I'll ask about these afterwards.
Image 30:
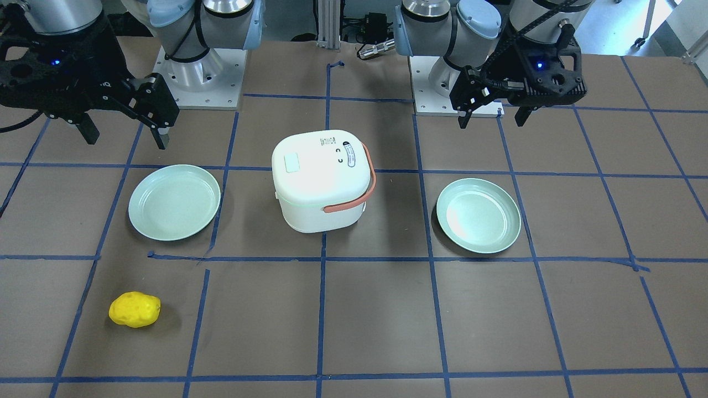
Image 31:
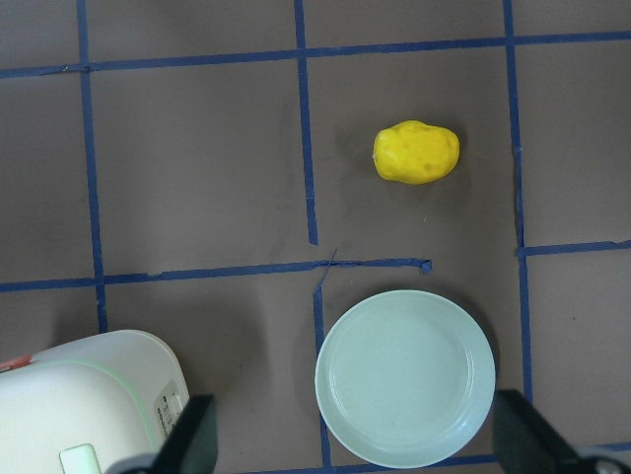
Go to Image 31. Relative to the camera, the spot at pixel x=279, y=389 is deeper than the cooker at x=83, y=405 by 18.4 cm.
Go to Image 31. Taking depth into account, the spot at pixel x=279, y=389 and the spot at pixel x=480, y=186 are 32.9 cm apart.
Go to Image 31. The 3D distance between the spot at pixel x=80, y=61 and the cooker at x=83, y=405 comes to 37.6 cm.
